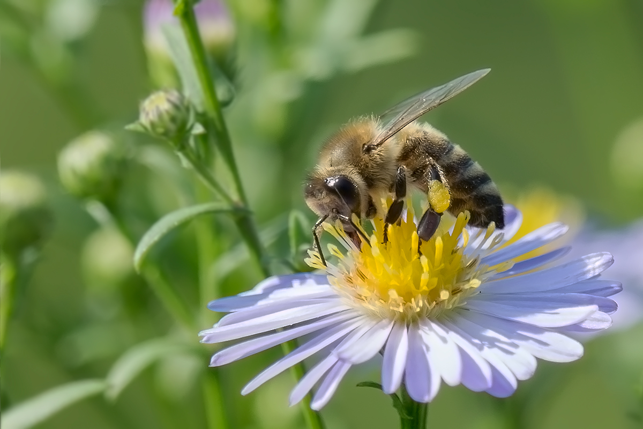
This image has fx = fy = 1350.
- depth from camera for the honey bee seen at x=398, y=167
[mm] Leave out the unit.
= 95
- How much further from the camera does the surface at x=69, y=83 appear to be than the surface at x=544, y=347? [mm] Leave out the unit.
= 34
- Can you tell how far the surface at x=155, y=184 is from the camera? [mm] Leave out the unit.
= 117
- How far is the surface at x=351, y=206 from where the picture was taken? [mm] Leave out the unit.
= 92
